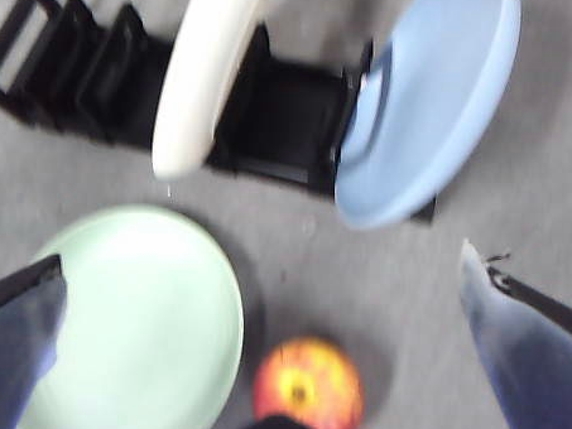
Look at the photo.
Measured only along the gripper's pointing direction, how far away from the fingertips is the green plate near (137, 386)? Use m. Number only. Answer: 0.229
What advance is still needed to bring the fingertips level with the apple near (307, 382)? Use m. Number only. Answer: 0.166
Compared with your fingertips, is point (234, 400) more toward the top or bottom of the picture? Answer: bottom
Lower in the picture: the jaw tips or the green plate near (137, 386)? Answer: the green plate near (137, 386)
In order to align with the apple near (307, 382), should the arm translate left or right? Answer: right
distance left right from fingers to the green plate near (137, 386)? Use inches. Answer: left: 3.9
